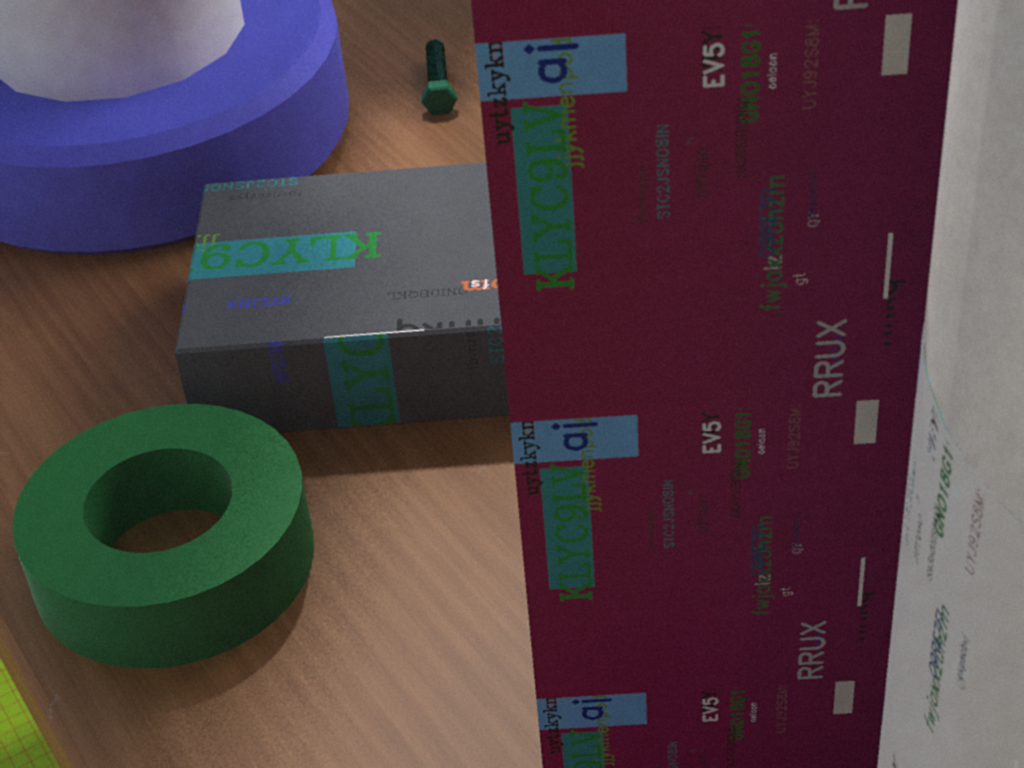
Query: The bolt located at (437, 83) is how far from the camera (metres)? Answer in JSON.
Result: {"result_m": 0.519}
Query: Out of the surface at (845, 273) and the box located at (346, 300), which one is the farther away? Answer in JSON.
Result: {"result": "box located at (346, 300)"}
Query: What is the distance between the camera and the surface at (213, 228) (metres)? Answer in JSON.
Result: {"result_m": 0.438}
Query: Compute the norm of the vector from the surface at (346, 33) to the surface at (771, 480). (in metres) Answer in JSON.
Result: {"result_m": 0.345}
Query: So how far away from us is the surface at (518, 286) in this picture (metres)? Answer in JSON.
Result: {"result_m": 0.234}
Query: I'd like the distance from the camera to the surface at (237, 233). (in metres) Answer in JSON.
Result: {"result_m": 0.436}
